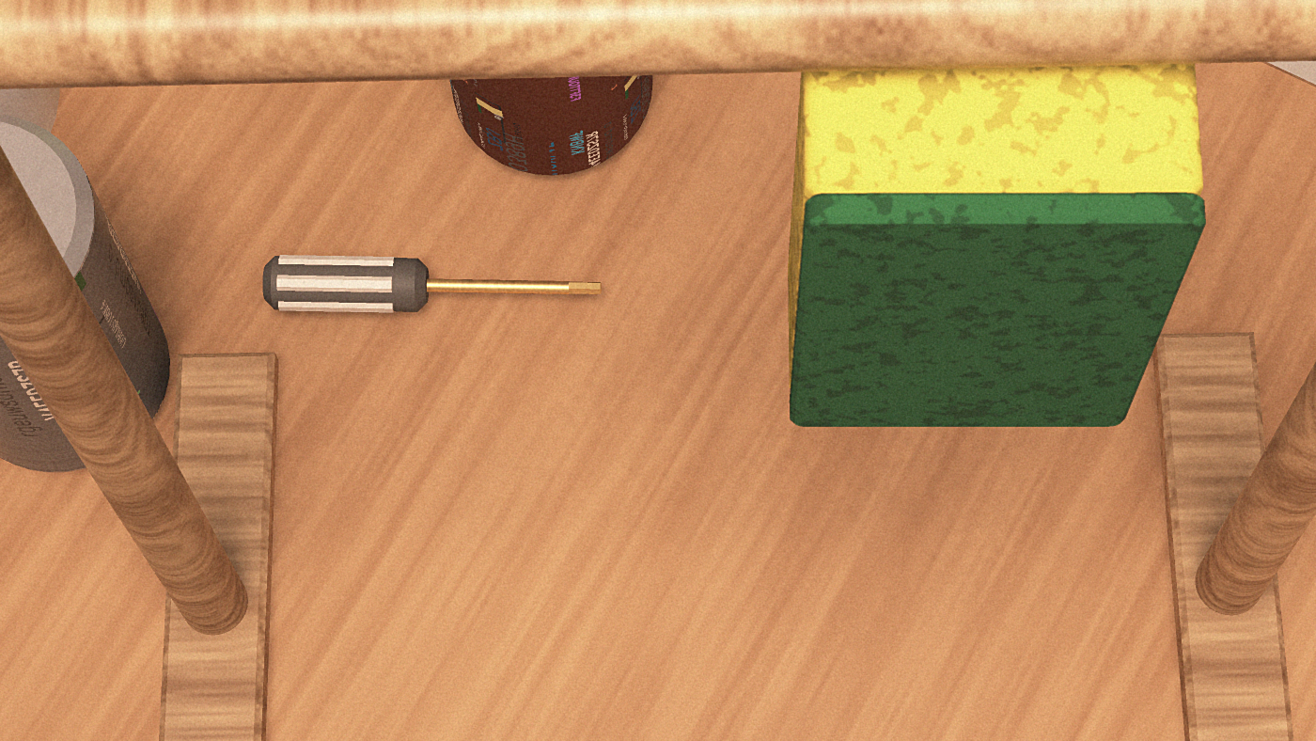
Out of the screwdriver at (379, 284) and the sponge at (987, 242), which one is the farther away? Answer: It's the screwdriver.
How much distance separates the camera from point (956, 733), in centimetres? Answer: The camera is 82 centimeters from point (956, 733).
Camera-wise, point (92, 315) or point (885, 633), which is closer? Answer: Pretty sure it's point (92, 315).
